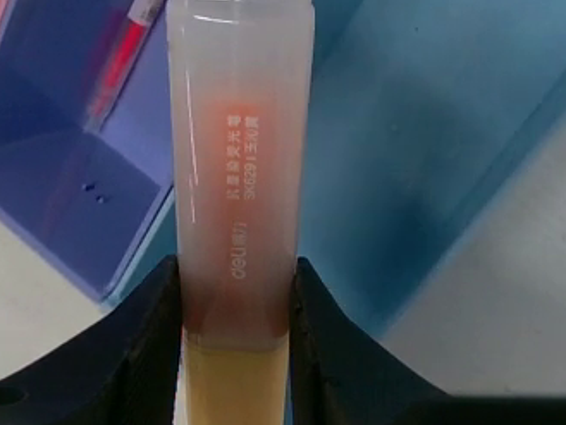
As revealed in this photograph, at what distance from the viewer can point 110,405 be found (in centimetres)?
7.6

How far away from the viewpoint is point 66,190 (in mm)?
244

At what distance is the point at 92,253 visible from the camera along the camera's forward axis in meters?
0.224

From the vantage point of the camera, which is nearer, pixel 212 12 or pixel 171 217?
pixel 212 12

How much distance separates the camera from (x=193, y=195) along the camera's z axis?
0.416 ft

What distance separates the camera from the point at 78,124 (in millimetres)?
278

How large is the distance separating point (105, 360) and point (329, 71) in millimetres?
170

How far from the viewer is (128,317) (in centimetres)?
10.7

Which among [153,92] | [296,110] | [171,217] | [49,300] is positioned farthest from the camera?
[49,300]

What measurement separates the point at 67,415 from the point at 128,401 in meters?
0.018

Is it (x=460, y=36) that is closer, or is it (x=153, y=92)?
(x=460, y=36)

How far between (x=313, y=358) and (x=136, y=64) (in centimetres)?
20.1

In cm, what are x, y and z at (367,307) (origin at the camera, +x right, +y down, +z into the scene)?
(3.2, 3.6, 25.9)

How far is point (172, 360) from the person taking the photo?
12.0 centimetres

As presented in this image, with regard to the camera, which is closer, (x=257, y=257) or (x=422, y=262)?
(x=257, y=257)

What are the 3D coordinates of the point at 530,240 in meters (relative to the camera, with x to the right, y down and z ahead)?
(0.085, 0.009, 0.233)

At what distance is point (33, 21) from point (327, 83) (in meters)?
0.101

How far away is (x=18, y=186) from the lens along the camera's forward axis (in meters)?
0.230

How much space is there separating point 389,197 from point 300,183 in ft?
0.391

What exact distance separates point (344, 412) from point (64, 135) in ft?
0.745

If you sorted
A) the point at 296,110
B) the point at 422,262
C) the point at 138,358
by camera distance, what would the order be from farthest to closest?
1. the point at 422,262
2. the point at 296,110
3. the point at 138,358

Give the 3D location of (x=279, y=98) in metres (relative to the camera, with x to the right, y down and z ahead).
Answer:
(-0.001, -0.020, 0.117)

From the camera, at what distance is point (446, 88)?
22.6cm
